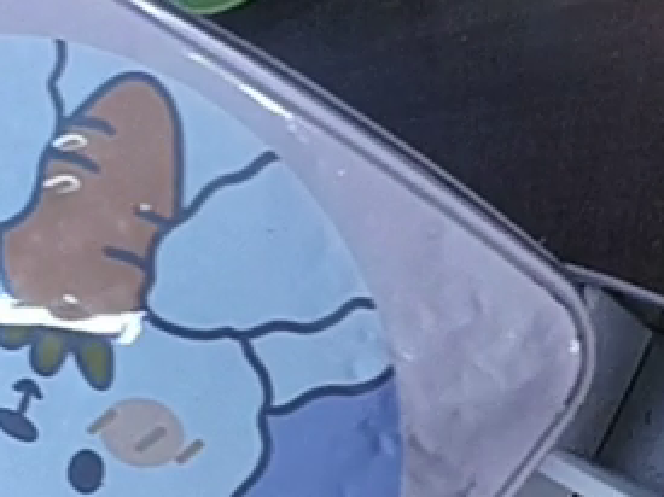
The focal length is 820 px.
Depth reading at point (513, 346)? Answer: 14 cm.
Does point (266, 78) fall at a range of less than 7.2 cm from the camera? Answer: No.
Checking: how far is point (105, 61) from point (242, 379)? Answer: 6 cm.
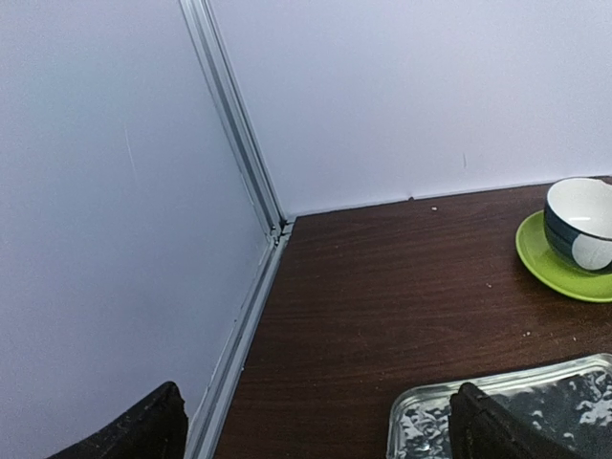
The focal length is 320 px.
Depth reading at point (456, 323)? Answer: 26 cm.
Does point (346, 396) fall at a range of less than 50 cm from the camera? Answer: Yes.
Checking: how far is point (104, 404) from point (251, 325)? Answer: 17 cm.
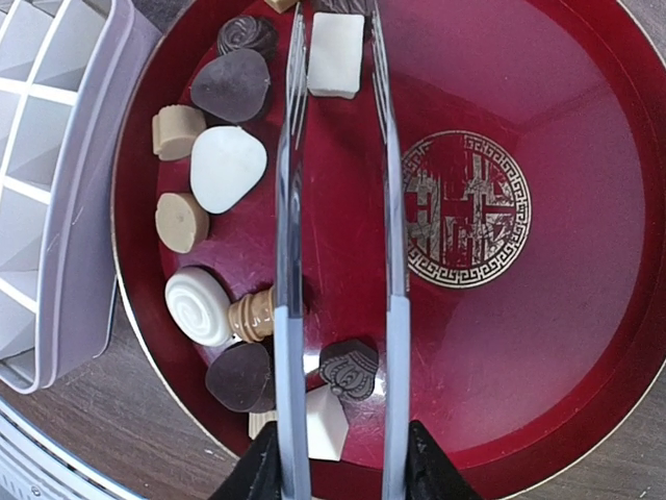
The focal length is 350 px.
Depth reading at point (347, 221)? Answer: 15 cm.
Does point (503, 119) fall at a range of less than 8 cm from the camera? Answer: No.
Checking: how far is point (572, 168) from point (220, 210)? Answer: 17 cm.
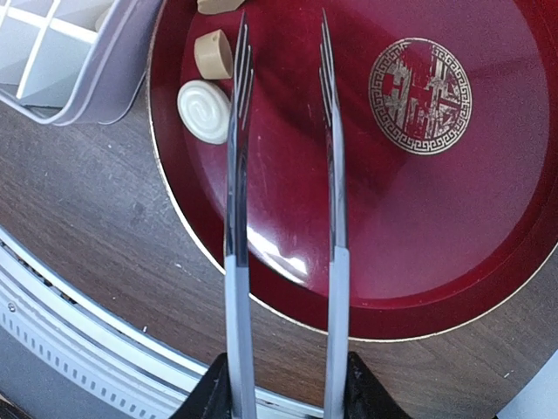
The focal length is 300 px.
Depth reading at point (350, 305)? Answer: 18 cm.
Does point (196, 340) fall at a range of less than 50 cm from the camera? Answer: Yes.
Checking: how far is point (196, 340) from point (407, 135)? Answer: 20 cm.
